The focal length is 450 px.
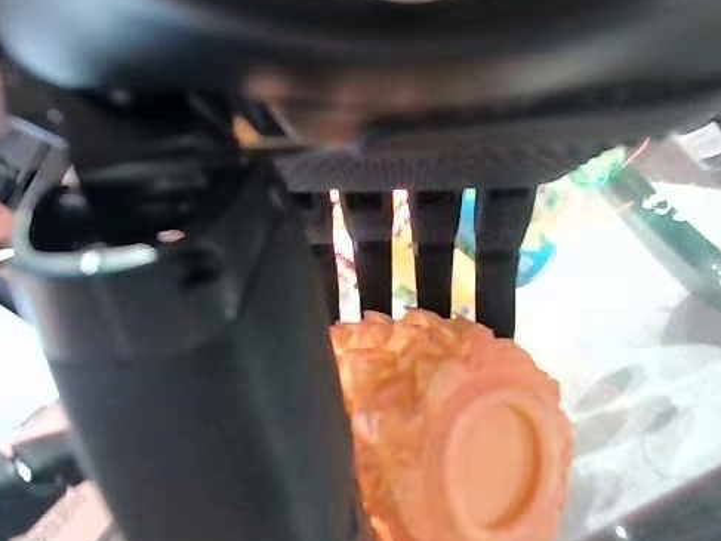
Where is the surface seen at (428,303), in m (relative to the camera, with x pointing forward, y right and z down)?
(0.151, 0.023, 0.011)

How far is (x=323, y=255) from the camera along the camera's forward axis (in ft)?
0.450

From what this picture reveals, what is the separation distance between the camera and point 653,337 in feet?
1.022

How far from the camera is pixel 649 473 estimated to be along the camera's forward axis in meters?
0.238

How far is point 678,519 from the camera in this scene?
20.4 centimetres

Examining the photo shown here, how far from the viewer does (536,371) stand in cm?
12.0

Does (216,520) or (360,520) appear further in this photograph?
(360,520)

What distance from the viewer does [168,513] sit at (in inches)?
2.36

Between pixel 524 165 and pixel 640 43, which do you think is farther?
pixel 524 165

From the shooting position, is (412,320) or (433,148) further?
(412,320)

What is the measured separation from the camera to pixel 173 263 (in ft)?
0.165

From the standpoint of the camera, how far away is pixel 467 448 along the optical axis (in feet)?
0.351

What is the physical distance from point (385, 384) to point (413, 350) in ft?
0.041

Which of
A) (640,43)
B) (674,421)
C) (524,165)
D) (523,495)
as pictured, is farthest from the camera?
(674,421)

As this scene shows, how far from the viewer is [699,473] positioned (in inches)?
8.39

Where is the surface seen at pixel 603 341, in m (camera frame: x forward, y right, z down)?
(0.351, 0.198, 0.058)

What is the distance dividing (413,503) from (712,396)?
23.7cm

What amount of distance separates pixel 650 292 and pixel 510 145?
1.170 ft

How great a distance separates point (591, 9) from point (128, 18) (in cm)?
4.5

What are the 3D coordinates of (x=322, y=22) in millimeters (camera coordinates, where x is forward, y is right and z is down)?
(48, -4, -24)

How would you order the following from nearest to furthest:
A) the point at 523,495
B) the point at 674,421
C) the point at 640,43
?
the point at 640,43
the point at 523,495
the point at 674,421

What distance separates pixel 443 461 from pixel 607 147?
0.251 ft
